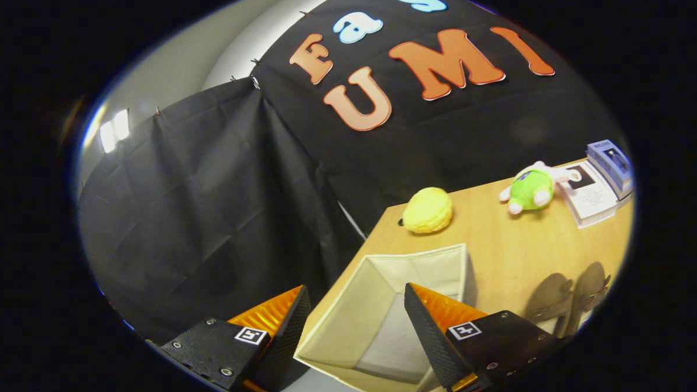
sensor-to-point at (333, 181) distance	104 cm
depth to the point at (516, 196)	34 cm
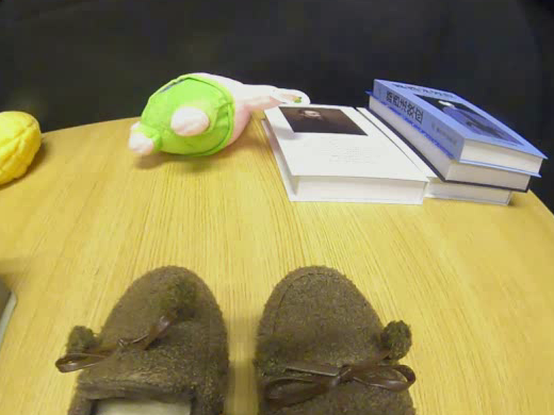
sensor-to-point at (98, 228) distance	33 cm
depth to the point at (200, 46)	60 cm
